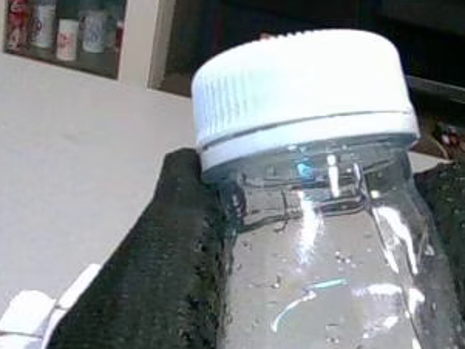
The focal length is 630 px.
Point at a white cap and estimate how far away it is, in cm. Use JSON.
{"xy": [305, 87], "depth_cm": 8.0}
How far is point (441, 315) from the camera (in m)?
0.077
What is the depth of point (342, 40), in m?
0.083
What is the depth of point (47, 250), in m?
0.394
